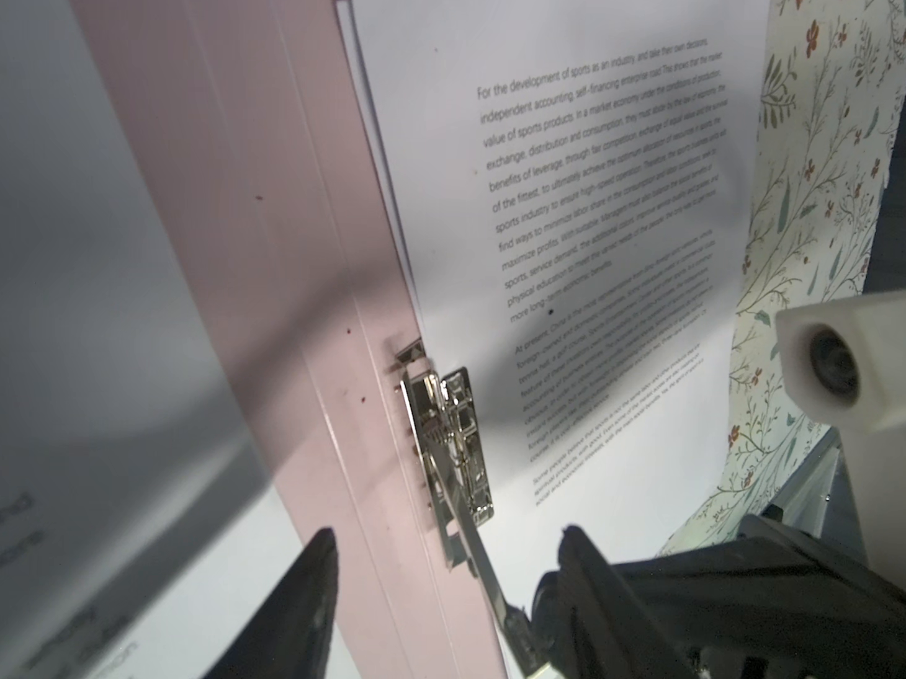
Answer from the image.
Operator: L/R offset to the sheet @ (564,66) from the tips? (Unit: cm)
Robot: right by 4.2
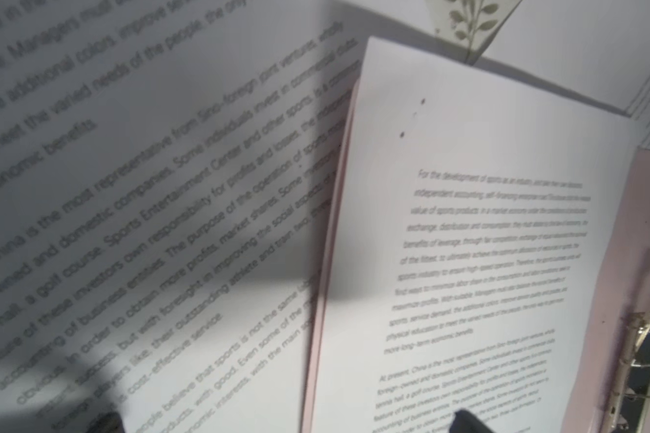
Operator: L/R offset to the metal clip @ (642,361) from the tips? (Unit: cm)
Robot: right by 25.4
